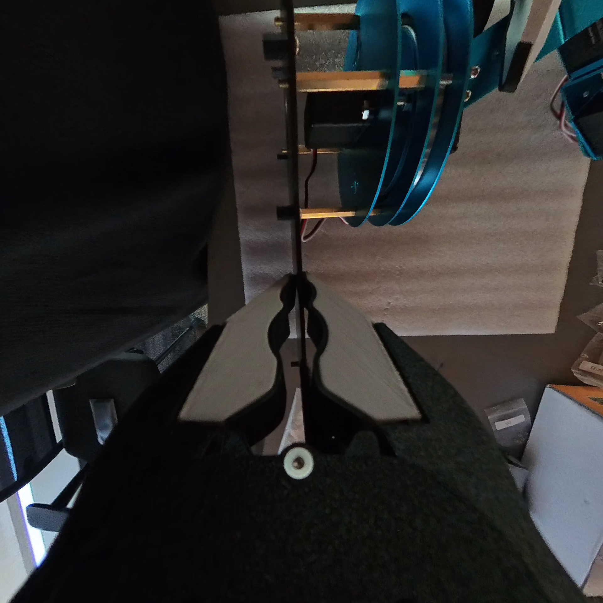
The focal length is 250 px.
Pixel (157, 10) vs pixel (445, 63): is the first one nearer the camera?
No
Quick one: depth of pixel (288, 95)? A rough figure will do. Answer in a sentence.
Seen from the camera, pixel (288, 95) lies at a depth of 11 centimetres.
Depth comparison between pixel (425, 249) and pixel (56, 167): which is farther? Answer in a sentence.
Of pixel (425, 249) and pixel (56, 167), the one sitting further away is pixel (425, 249).
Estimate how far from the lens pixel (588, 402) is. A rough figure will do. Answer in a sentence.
Pixel (588, 402) has a depth from the camera of 24 centimetres.
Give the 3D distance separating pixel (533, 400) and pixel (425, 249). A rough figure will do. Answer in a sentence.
The distance separating pixel (533, 400) and pixel (425, 249) is roughly 21 centimetres.
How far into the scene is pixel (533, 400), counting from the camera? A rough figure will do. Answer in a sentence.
The depth at pixel (533, 400) is 28 centimetres.
